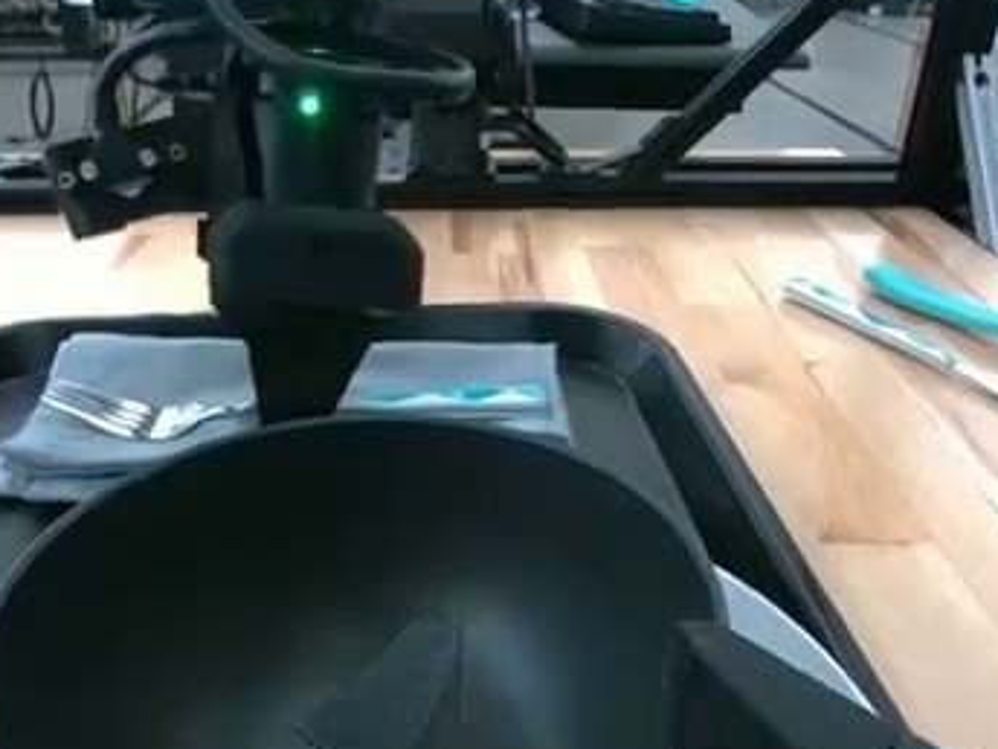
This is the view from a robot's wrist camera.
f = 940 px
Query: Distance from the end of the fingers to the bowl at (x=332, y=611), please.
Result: About 165 millimetres.
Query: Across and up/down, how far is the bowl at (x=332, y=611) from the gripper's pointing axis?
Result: 53 millimetres left; 68 millimetres down.
